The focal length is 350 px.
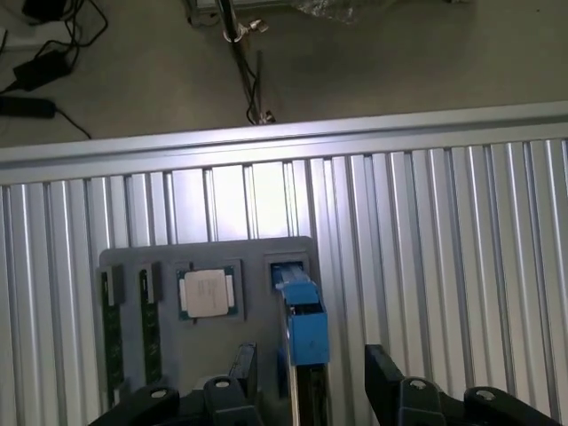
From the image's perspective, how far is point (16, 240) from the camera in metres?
0.338

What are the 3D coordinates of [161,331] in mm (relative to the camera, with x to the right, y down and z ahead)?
(-116, 109, 331)

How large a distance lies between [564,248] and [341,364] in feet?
0.822

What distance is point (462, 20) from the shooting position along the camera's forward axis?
1206mm

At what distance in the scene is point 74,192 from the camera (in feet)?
1.115

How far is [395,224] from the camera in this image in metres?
0.344

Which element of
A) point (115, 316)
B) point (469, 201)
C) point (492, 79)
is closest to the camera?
point (115, 316)

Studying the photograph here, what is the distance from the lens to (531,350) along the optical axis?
33.9cm

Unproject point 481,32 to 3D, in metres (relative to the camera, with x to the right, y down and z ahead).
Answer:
(0.691, -0.645, 1.204)

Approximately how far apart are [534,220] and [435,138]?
0.130 m

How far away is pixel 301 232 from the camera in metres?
0.341

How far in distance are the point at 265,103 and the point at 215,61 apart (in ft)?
0.776

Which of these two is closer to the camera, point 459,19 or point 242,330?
point 242,330

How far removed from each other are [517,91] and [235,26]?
119.1 cm

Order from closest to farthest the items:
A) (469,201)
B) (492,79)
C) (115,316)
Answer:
(115,316) → (469,201) → (492,79)

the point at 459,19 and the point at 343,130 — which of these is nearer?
the point at 343,130

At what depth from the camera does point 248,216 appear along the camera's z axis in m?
0.341

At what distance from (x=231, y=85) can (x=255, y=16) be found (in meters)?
0.255

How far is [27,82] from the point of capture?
1191 mm

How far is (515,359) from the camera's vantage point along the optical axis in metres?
0.338

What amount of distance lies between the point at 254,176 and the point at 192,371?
0.643ft

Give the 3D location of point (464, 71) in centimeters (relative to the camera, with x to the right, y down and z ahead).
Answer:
(62.6, -50.3, 119.4)

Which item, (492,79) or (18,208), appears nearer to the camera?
(18,208)
